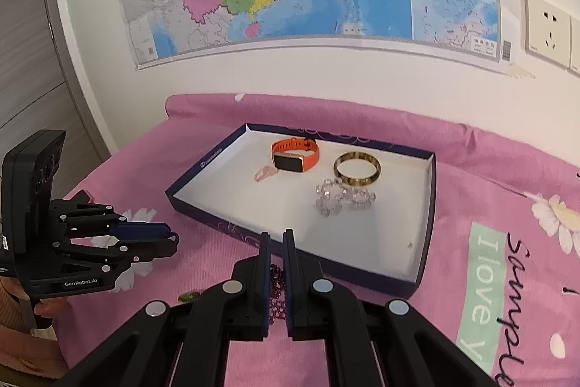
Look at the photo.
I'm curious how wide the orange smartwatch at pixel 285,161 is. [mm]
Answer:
Approximately 63 millimetres
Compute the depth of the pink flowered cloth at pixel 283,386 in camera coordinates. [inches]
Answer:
Approximately 5 inches
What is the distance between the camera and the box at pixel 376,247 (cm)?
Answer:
Approximately 22 centimetres
